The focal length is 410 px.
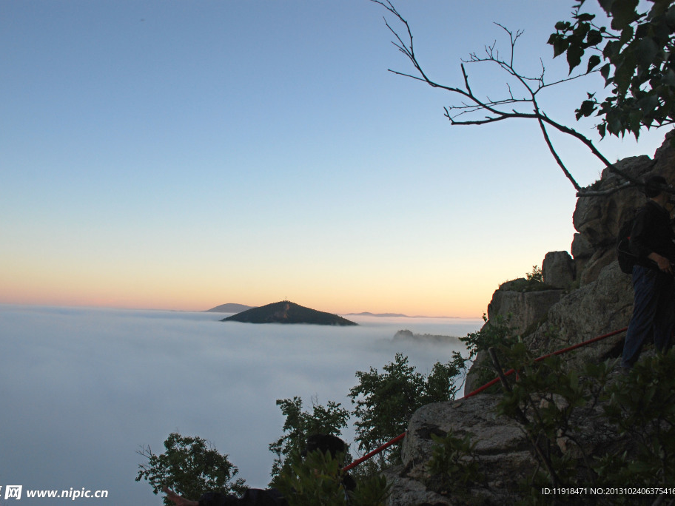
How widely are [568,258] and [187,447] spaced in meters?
18.2

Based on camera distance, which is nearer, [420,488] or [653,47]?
[653,47]

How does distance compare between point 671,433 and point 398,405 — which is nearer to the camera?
point 671,433

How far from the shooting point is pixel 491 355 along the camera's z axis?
1.78 metres

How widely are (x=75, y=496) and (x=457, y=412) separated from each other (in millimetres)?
9895

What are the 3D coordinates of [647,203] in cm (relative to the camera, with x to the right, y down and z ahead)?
(350, -56, 468)

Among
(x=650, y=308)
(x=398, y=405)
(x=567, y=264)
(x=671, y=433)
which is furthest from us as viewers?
(x=567, y=264)

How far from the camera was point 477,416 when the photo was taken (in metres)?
5.40

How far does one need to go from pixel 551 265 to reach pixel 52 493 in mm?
18011

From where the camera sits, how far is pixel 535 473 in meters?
1.99

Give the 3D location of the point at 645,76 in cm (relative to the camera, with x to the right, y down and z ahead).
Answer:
(181, -104, 245)

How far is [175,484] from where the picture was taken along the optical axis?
1638 cm

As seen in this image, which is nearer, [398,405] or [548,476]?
[548,476]

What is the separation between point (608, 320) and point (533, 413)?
669 centimetres

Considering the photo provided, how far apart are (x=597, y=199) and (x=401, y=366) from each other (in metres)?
9.53

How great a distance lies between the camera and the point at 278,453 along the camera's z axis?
1805 centimetres

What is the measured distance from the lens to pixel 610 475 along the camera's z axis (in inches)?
83.3

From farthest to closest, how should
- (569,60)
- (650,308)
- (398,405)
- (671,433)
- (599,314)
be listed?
1. (398,405)
2. (599,314)
3. (650,308)
4. (569,60)
5. (671,433)

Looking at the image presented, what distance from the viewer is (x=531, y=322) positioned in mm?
14984

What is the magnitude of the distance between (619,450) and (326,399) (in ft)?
47.2

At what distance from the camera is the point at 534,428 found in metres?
1.84

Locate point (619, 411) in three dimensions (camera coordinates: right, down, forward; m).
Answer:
(1.39, 0.78, 2.04)

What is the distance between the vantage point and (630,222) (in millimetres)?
5079
